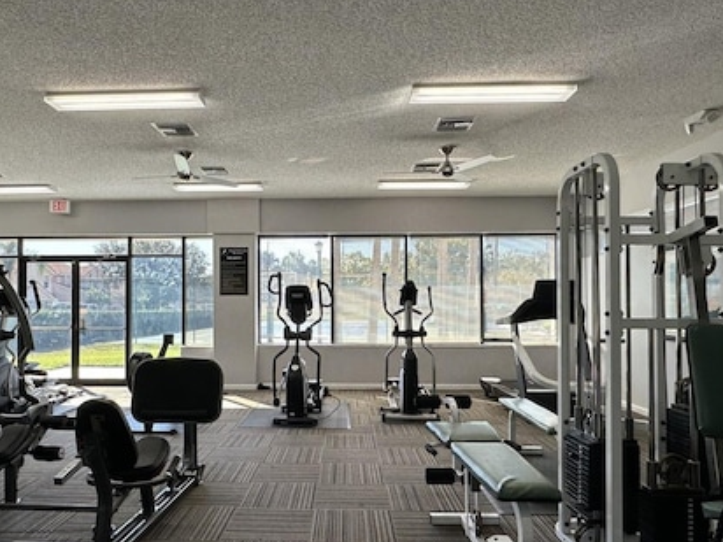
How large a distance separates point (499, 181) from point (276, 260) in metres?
3.38

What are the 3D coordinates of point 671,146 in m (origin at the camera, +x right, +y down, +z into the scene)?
(3.07, -1.23, 5.95)

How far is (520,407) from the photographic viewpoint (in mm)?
4697

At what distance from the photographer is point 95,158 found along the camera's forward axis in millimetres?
5869

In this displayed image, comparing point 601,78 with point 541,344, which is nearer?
point 601,78

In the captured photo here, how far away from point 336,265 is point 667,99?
4.95 m

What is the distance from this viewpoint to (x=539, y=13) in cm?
314

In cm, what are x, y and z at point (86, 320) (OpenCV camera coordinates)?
(-426, 77, 836)

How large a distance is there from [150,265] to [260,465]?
16.4ft

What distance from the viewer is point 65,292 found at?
8.37m

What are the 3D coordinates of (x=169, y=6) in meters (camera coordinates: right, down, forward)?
(-1.00, -1.37, 2.92)

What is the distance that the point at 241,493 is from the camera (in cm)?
376

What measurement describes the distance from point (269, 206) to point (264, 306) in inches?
59.3

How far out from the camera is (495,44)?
11.5 ft

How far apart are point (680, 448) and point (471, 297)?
5.76m

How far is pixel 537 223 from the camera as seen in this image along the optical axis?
8440 mm

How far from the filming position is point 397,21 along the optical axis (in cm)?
317

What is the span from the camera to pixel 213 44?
3377 millimetres

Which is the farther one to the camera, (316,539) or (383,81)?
(383,81)

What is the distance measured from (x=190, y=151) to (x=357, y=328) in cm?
381

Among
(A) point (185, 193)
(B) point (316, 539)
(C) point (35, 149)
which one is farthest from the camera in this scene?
(A) point (185, 193)

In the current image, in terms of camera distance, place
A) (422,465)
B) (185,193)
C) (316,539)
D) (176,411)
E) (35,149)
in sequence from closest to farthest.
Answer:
(316,539) < (176,411) < (422,465) < (35,149) < (185,193)

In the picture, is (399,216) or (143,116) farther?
(399,216)
